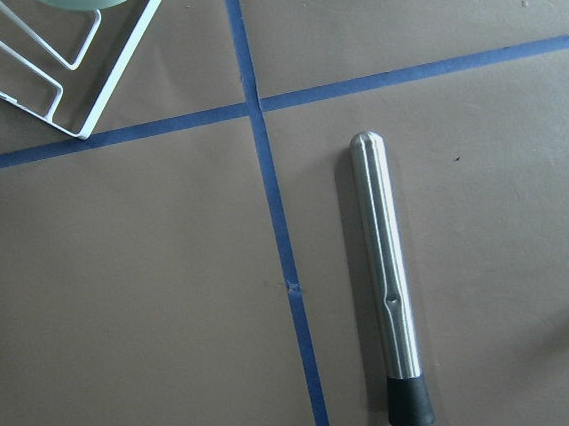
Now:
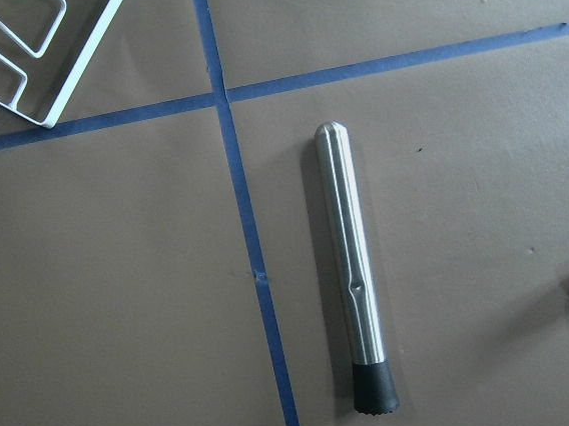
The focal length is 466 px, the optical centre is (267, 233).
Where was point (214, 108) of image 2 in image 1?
[248, 118]
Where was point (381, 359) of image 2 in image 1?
[417, 374]
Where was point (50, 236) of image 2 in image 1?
[85, 246]
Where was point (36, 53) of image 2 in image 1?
[71, 65]
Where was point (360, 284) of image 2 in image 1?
[395, 297]
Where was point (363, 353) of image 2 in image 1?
[398, 367]
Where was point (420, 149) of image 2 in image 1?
[457, 158]
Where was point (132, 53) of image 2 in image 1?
[166, 63]
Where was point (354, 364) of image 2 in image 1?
[388, 378]
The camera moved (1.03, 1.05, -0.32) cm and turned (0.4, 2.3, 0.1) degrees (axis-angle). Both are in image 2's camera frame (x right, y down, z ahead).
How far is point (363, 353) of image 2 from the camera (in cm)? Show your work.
Match in image 1: (398, 367)
Lens distortion: small
Corrected for the turn = (398, 367) rotated by (-0.4, -2.3, -0.1) degrees = (379, 369)
Shift in x = 379 - 363 = 16 px
Pixels from centre = 379 - 267 = 112 px
Depth = (focal length · move right - pixels from centre · move ahead) / shift = (466 · 1.03 - 112 · (-0.32)) / 16 = (479.98 - (-35.84)) / 16 = 515.82 / 16 = 32.2 cm
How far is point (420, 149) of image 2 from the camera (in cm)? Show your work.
Match in image 1: (457, 158)
Lens distortion: small
Corrected for the turn = (457, 158) rotated by (-0.4, -2.3, -0.1) degrees = (435, 162)
Shift in x = 435 - 420 = 15 px
Pixels from centre = 435 - 267 = 168 px
Depth = (focal length · move right - pixels from centre · move ahead) / shift = (466 · 1.03 - 168 · (-0.32)) / 15 = (479.98 - (-53.76)) / 15 = 533.74 / 15 = 35.6 cm
